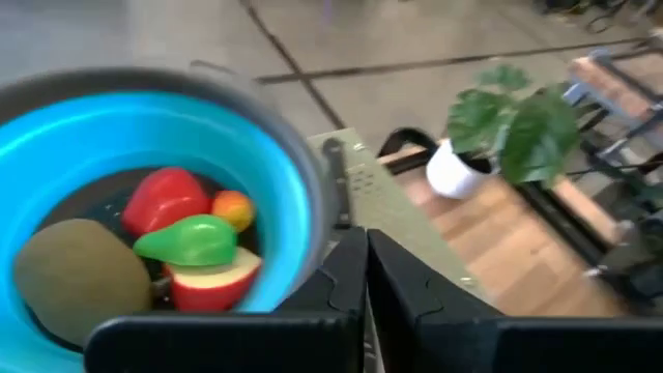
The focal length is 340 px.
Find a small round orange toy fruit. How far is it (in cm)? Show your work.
Pixel: (233, 208)
Endpoints: (216, 196), (251, 221)
Span in pixels = sqrt((251 - 216)**2 + (221 - 196)**2) = 43 px
True span ~ 3.2 cm
Distance = focal length * true span / span in pixels = 340 * 3.2 / 43 = 25.3 cm
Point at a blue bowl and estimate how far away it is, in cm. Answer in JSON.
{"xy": [102, 122], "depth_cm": 21.9}
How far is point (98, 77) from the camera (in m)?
0.207
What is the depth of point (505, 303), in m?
0.484
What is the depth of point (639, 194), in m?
2.168
